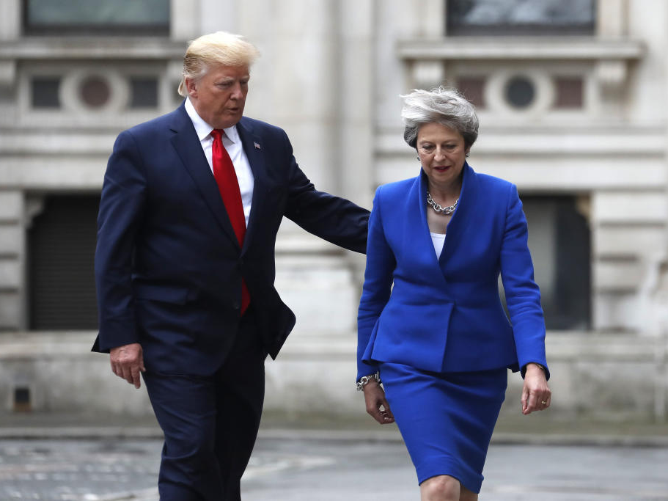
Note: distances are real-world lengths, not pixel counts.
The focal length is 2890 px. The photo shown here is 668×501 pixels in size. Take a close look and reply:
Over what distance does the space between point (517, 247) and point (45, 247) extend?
72.5 feet

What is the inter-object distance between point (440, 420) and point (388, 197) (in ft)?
3.23

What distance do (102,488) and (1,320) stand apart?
13.1 meters

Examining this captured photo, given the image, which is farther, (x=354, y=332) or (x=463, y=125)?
(x=354, y=332)

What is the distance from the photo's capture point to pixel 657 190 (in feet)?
99.0

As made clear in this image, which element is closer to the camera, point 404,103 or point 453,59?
point 404,103

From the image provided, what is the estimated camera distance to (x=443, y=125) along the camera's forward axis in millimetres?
9790

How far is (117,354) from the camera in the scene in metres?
10.0

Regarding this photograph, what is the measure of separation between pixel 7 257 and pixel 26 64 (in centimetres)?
210

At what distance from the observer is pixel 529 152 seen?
30.5m

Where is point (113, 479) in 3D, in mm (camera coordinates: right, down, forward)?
(-1464, 1518, 19201)

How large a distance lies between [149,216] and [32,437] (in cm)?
1486

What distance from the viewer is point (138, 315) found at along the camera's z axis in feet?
33.9

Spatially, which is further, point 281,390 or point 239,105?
point 281,390

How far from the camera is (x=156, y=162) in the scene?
10.3 meters

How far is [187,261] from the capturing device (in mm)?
10273

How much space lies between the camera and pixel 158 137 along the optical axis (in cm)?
1041

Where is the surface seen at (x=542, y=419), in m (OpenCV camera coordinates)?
(1.97, 1.59, 27.25)

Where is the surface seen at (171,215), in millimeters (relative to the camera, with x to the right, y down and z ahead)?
(-577, -125, 10296)

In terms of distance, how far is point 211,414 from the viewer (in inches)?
400

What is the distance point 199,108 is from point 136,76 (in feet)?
68.6
